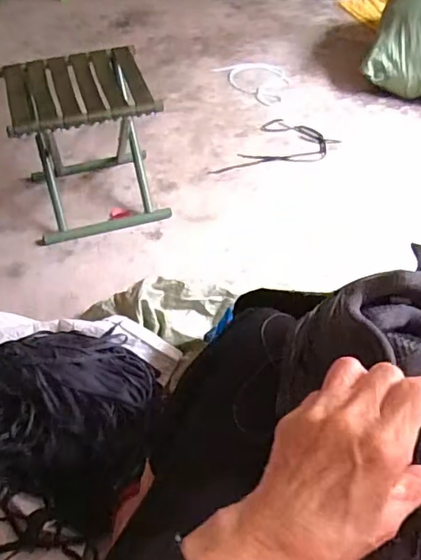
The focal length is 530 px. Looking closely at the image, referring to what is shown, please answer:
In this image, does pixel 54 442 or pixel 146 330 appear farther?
pixel 146 330

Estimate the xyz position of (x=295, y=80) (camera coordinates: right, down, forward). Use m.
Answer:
(0.270, -0.637, 1.716)

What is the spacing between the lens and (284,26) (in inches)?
81.41

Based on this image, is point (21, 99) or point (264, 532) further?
point (21, 99)

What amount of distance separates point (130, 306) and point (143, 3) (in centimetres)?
159.5

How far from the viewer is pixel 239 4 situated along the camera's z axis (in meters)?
2.132

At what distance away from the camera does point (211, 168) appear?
4.644ft

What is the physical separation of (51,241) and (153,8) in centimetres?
127.0

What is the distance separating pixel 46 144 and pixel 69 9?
119.9 centimetres

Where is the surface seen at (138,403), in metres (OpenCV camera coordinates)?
(-0.114, 0.197, 0.825)

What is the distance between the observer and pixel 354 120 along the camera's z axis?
62.32 inches

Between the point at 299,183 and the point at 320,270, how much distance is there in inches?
11.59

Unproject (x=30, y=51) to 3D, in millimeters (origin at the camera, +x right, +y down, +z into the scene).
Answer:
(-642, -815, 1878)

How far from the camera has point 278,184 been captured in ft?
4.367

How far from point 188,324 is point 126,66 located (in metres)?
0.609

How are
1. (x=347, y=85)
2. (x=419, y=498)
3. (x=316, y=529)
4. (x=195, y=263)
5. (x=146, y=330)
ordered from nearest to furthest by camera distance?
1. (x=316, y=529)
2. (x=419, y=498)
3. (x=146, y=330)
4. (x=195, y=263)
5. (x=347, y=85)

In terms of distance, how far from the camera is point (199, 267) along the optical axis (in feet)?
3.917

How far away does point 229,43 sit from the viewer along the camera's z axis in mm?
1865

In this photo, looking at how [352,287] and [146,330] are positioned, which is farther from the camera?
[146,330]

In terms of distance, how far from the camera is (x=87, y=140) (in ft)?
5.072

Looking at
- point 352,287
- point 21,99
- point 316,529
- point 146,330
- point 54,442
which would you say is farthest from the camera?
point 21,99

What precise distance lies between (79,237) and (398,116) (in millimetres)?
1002

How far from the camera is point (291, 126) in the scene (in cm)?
154.9
